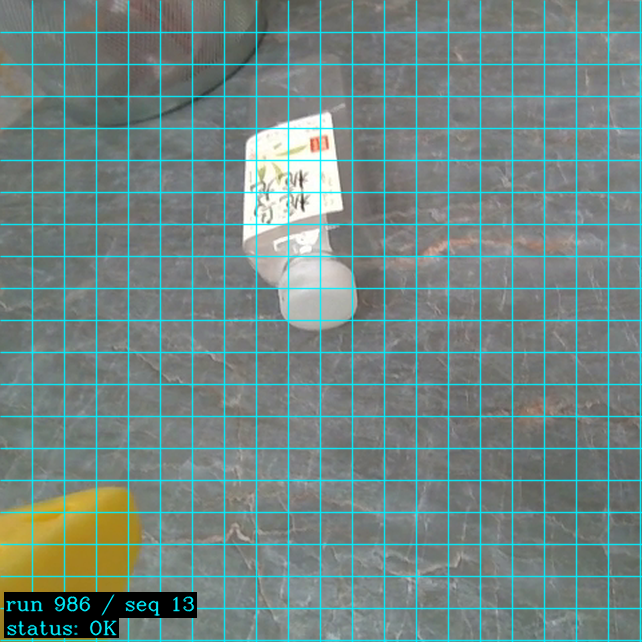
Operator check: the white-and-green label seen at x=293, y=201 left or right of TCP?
My answer: left.
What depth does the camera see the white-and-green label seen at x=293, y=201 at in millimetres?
Its depth is about 279 mm.
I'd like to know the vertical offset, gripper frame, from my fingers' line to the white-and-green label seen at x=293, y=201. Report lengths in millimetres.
About 6 mm up.
